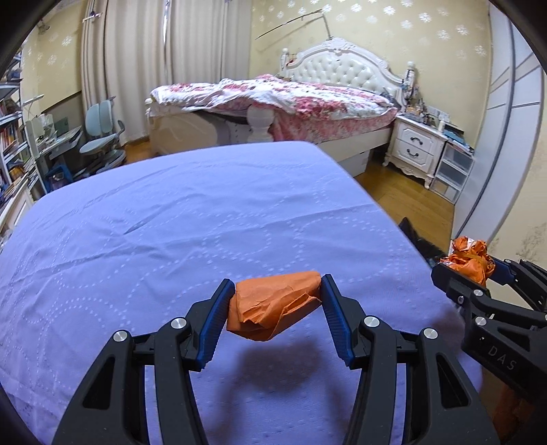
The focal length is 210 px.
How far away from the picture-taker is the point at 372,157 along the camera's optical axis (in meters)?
1.870

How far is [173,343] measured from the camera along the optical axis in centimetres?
5.9

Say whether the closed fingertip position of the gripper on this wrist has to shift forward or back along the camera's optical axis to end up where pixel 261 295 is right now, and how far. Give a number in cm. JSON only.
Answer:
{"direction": "back", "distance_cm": 3.0}

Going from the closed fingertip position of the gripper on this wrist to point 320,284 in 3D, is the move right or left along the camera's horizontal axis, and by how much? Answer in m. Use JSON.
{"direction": "right", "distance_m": 0.025}

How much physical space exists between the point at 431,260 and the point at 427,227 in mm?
1042

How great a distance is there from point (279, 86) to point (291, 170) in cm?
139.7

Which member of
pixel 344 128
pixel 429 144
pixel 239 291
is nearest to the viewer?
pixel 239 291

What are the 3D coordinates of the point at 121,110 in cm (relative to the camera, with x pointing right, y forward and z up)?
(-189.1, 173.7, 148.0)

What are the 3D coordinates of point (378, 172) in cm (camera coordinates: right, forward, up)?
(94.1, 169.5, 52.5)

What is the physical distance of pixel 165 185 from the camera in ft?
0.944

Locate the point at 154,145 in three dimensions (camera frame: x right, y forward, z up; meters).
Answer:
(-1.263, 1.810, 0.885)

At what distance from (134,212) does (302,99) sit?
0.806 metres

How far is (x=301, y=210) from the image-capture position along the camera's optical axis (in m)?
0.245

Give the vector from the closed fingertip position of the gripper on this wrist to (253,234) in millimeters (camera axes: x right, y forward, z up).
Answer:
(-22, 84, 31)

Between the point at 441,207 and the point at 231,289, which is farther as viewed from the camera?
the point at 441,207

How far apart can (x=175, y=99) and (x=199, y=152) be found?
0.954 m

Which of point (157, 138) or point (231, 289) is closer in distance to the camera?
point (231, 289)

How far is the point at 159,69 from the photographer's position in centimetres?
174.2

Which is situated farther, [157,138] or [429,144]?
[157,138]

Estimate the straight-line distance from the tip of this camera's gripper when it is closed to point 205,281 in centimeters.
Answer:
7.2

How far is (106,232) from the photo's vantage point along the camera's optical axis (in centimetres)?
20.6

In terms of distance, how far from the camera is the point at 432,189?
1.554 meters

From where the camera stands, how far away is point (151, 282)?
16.3 centimetres

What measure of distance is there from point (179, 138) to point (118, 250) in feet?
4.485

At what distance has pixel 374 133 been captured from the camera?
1.364 m

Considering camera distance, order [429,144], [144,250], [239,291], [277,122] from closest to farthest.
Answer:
1. [239,291]
2. [144,250]
3. [277,122]
4. [429,144]

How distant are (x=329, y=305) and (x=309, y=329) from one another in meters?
0.059
